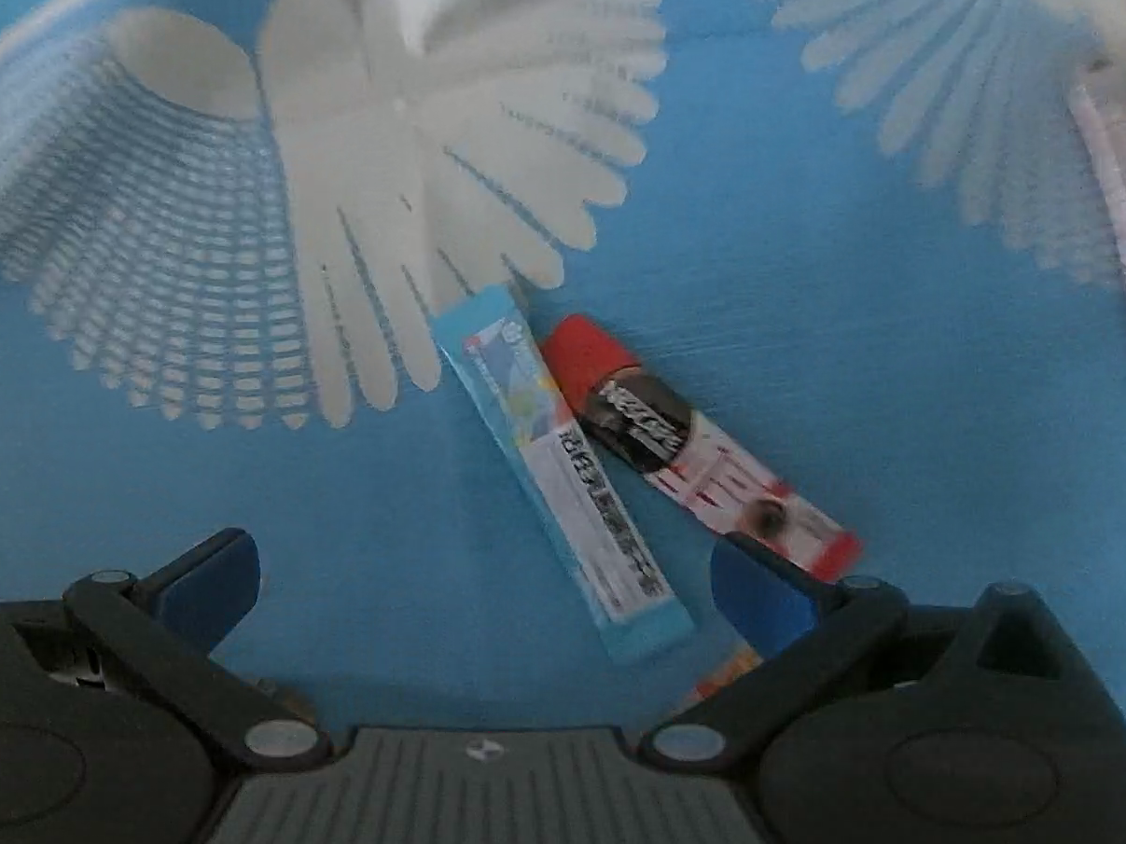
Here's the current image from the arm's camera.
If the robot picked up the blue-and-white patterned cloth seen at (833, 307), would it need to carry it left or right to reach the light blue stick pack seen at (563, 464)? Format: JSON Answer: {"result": "left"}
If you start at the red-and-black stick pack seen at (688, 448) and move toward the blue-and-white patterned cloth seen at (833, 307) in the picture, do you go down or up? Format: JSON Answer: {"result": "up"}
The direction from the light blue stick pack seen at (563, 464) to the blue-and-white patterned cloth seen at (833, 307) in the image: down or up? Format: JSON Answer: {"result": "up"}
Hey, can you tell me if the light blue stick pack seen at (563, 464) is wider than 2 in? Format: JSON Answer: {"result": false}
